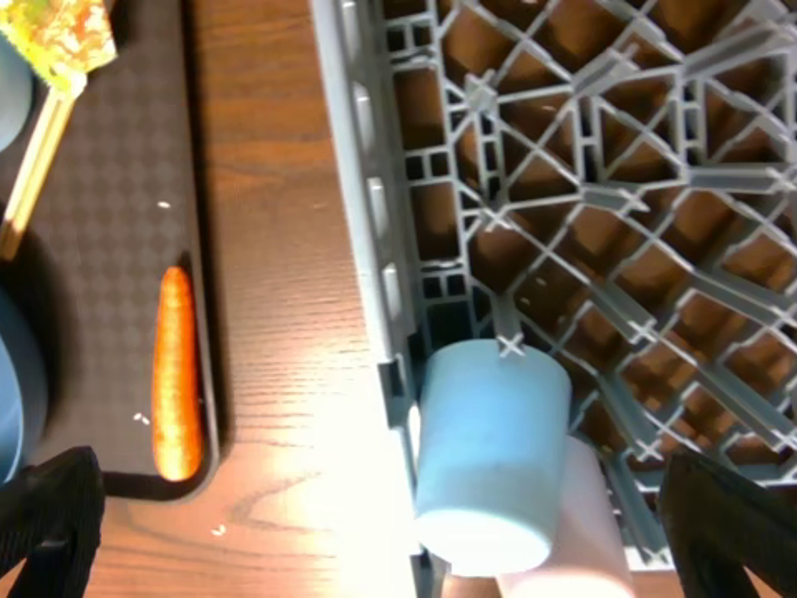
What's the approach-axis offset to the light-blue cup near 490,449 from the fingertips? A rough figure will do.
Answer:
Around 11 centimetres forward.
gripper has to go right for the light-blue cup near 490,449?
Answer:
Yes
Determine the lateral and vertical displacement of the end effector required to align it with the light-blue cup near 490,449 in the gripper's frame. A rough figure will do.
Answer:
The gripper should go 4 centimetres right and 8 centimetres down.
